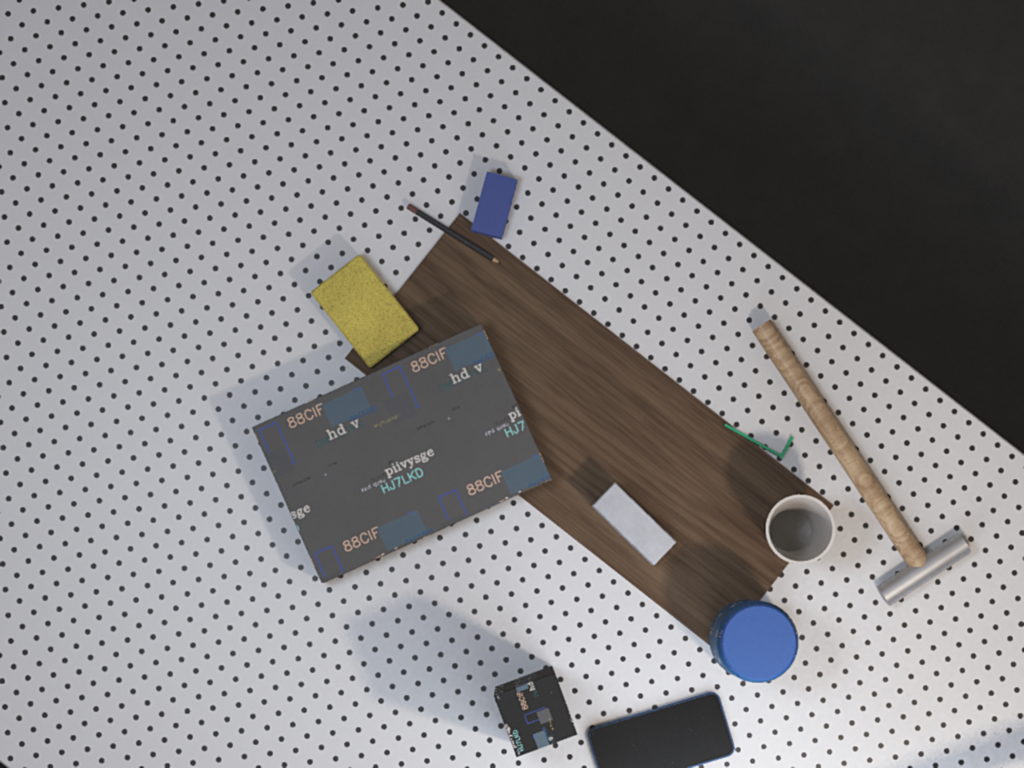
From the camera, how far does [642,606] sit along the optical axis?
2.993 meters

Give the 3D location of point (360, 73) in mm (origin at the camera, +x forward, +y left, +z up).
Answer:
(3035, 173, 355)

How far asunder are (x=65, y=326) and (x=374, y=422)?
1.232 feet

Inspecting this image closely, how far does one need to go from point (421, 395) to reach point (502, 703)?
1.234 feet

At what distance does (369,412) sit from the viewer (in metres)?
2.955

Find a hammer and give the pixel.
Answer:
(862, 478)

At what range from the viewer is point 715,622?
294.4 cm

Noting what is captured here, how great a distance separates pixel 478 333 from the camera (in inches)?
116.58

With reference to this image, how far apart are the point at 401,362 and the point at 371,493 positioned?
15.0cm

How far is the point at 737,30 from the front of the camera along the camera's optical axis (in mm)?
3739

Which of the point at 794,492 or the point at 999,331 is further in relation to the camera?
the point at 999,331

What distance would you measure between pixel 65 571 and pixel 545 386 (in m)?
0.581

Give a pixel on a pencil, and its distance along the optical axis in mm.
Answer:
(452, 233), 3013 mm

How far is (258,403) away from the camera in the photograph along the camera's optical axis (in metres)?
3.010

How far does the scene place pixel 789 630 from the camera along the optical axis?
284.9 cm

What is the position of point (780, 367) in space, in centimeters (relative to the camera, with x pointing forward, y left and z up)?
(299.0, -30.3, 1.9)

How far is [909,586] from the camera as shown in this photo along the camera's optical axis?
2.969m

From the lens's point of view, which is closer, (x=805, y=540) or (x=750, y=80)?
(x=805, y=540)
